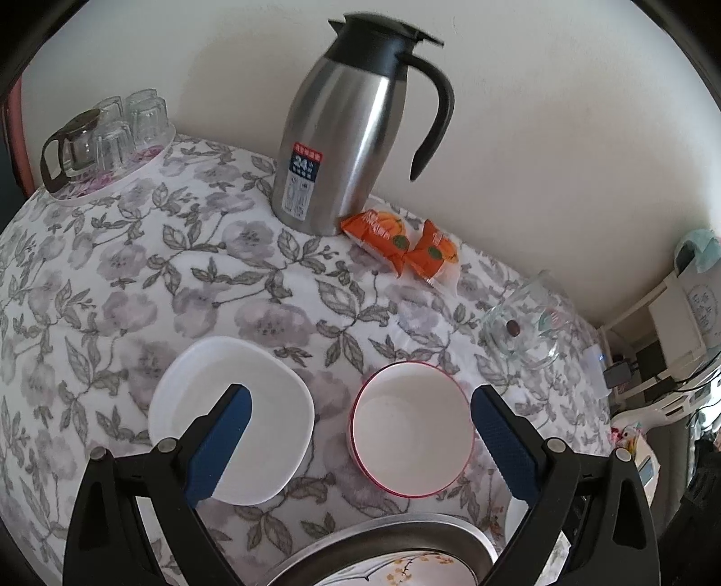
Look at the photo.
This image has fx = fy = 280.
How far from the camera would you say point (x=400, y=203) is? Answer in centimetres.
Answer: The camera is 44.5 centimetres from point (x=400, y=203).
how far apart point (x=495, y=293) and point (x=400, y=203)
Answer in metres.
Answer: I get 0.219 metres.
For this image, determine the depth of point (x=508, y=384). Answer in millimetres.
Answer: 323 millimetres from the camera.
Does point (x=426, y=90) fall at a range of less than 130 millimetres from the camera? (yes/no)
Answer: no
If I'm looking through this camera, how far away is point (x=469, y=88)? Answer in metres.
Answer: Its depth is about 0.269 metres.
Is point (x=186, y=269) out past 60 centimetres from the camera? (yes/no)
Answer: no
